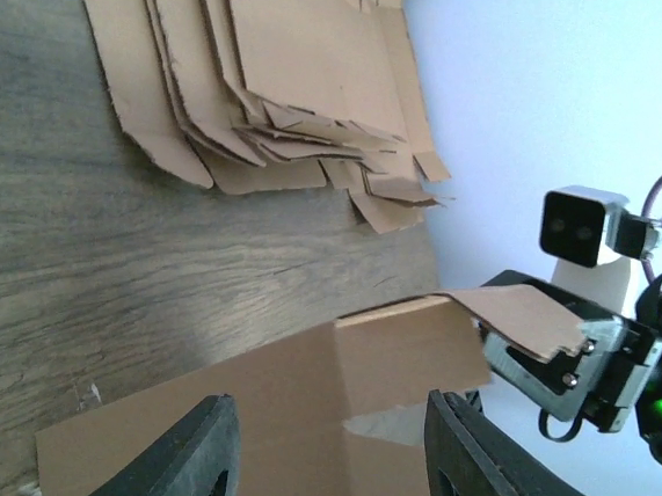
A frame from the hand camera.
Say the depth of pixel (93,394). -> 0.263 m.
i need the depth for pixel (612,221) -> 0.257 m.
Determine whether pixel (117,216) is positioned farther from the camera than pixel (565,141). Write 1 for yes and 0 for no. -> 0
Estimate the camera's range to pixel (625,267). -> 0.274 m.
